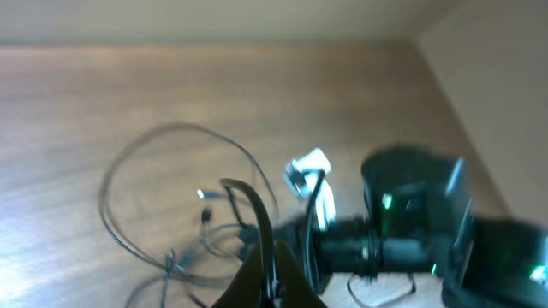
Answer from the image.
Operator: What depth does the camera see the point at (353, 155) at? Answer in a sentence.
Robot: The scene depth at the point at (353, 155) is 63.7 cm.
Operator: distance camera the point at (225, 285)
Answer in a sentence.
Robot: Along the camera's viewing axis, the point at (225, 285) is 44.1 cm out.
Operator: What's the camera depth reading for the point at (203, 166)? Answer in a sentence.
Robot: The scene depth at the point at (203, 166) is 49.8 cm.
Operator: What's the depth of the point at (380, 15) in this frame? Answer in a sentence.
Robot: Along the camera's viewing axis, the point at (380, 15) is 72.2 cm out.
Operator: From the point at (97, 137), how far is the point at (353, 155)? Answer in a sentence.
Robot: The distance separating the point at (97, 137) and the point at (353, 155) is roughly 50.6 cm.
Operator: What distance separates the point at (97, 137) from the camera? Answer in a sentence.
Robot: The scene depth at the point at (97, 137) is 44.9 cm.
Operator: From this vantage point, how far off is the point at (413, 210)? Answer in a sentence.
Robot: The point at (413, 210) appears at a camera distance of 20.5 cm.
